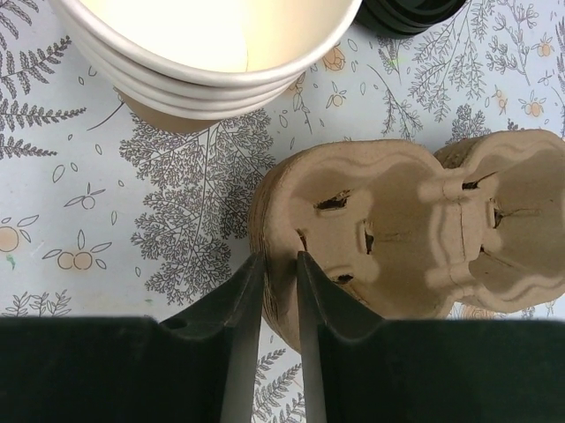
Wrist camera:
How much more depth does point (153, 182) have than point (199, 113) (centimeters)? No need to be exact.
9 cm, approximately.

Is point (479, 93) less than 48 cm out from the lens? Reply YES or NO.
YES.

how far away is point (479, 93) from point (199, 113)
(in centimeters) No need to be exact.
Roughly 27 cm.

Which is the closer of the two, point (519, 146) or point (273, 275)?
Point (273, 275) is closer.

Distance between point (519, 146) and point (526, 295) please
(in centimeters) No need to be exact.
That's roughly 9 cm.

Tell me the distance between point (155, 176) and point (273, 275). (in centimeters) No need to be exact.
About 10 cm apart.

